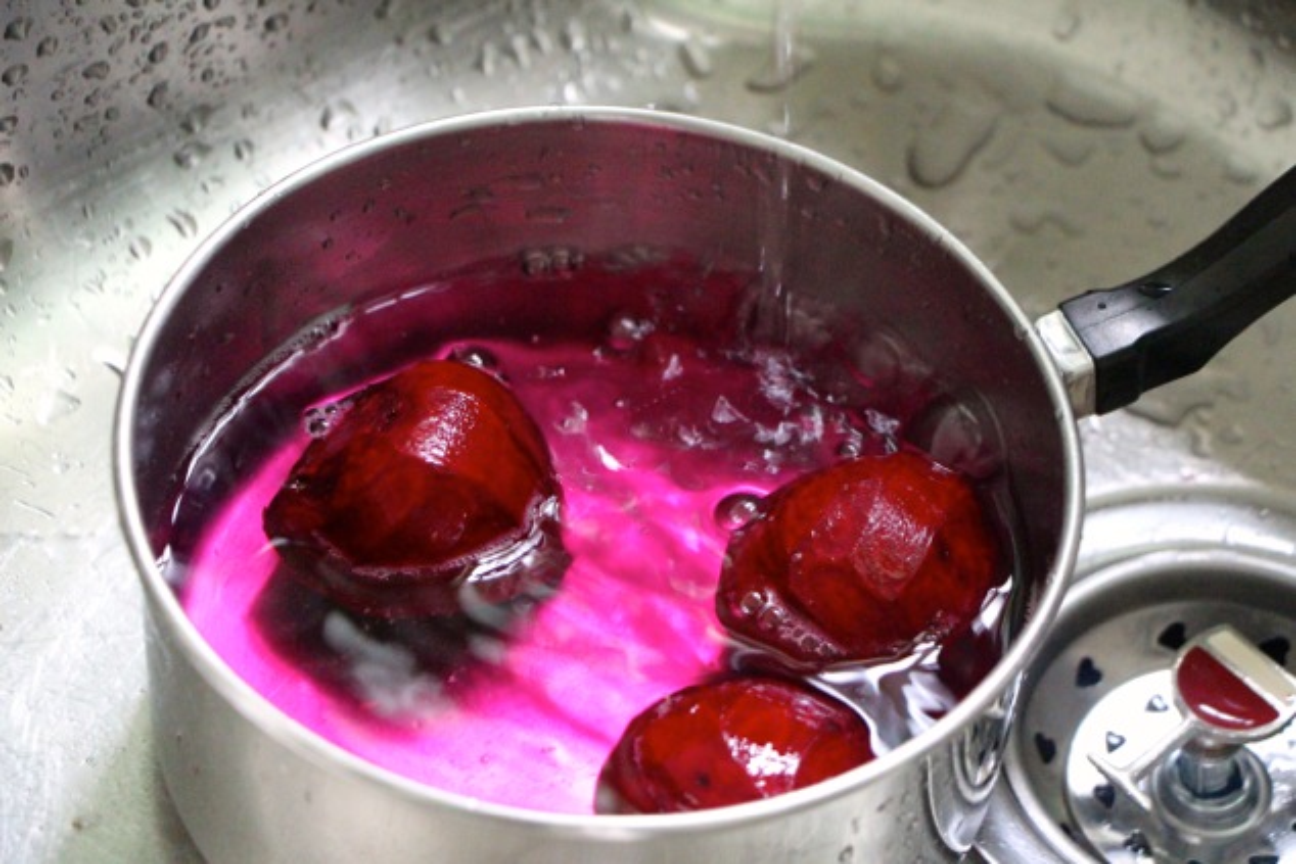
lens-to-dark red beet at [422, 497] distance ... 51.7 centimeters
Distance (the dark red beet at [422, 497], the pot rim at [538, 818]) ... 10.0 centimeters
the pot rim at [538, 818] depth estimate ... 43.6 centimeters
